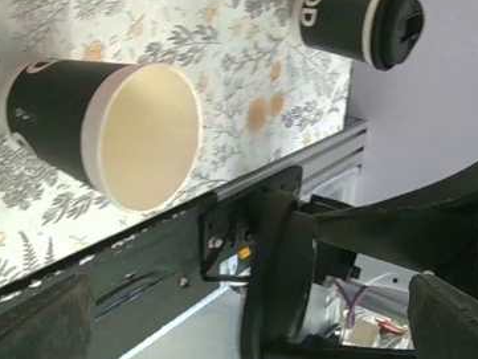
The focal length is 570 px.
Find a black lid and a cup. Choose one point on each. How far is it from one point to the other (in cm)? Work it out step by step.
Black lid: at (397, 21), depth ≈ 57.1 cm
Cup: at (105, 117), depth ≈ 29.7 cm
Gap across the image ≈ 25.8 cm
Depth gap = 57.1 − 29.7 = 27.4 cm
Distance = √(gap across the image² + depth gap²) = √(25.8² + 27.4²) = 37.6 cm
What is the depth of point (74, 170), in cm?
33.3
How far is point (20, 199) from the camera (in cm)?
39.8
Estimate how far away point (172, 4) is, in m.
0.470
